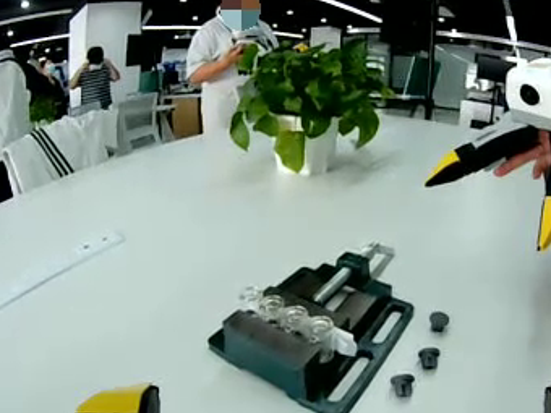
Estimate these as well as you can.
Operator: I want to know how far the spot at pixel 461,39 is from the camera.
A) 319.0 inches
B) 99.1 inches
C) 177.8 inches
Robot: C)
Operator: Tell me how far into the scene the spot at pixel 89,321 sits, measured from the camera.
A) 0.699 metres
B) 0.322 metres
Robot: B)
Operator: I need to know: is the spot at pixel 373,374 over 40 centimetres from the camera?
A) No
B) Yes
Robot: A)
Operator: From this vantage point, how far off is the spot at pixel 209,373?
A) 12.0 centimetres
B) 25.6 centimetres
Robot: B)
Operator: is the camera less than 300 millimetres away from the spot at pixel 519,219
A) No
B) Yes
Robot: A)
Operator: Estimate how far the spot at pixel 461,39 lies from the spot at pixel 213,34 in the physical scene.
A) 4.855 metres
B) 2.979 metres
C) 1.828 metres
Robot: A)
